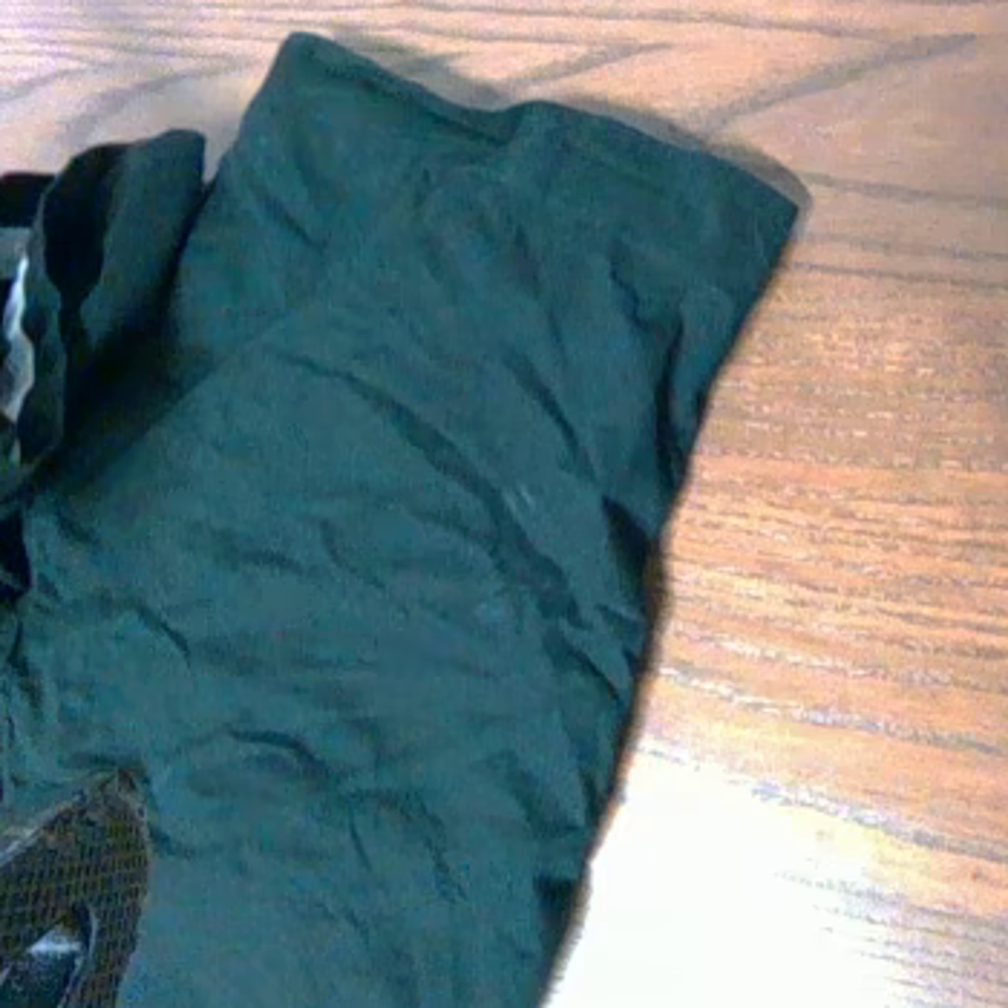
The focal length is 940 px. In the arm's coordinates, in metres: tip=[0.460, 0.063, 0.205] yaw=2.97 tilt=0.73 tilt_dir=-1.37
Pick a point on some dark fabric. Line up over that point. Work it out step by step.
Dark fabric: at (283, 606)
Where the gripper would land: (812, 767)
Gap right in the image ≈ -0.199 m
Gap up in the image ≈ 0.057 m
Image right, in the arm's axes = (cos(yaw), sin(yaw)) = (cos(2.97), sin(2.97)) = (-0.985, 0.171)
Image up, in the arm's axes = (-sin(yaw), cos(yaw)) = (-0.171, -0.985)
Move = gap right × image right + gap up × image up = -0.199 × (-0.985, 0.171) + 0.057 × (-0.171, -0.985) = (0.186, -0.090) m
New position = tip + move = (0.460, 0.063) + (0.186, -0.090) = (0.646, -0.027) m
Distance to move = √(0.186² + (-0.090)²) = 0.207 m
Already lined up (within 0.02 m)? 0.207 ≥ 0.02, so no
